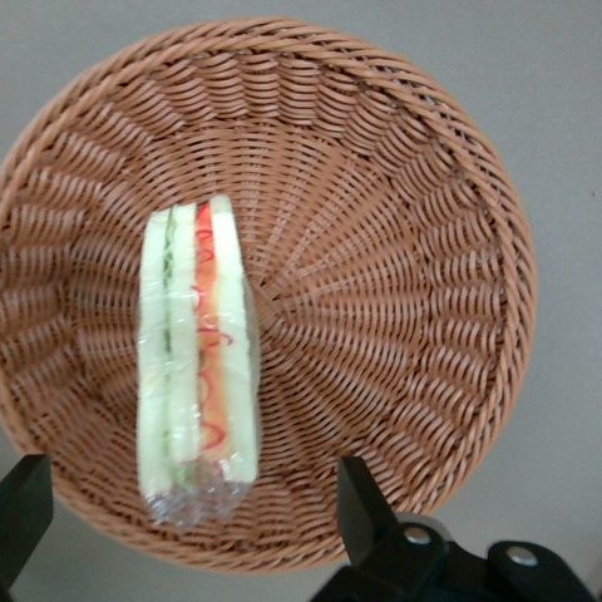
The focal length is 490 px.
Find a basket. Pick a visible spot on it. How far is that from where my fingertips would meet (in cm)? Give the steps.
Where the fingertips would meet: at (198, 463), depth ~ 16.3 cm
Basket: at (433, 251), depth ~ 27.9 cm
Ahead = object depth - fingertip depth = 27.9 - 16.3 = 11.6 cm
Right of the fingertips ~ 12.7 cm
Down from the fingertips ~ -8.5 cm
Distance = sqrt(ahead**2 + right**2 + down**2) = sqrt(11.6**2 + 12.7**2 + (-8.5)**2) = 19.2 cm
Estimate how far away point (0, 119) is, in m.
0.288
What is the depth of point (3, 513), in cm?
11.6
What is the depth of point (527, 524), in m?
0.329
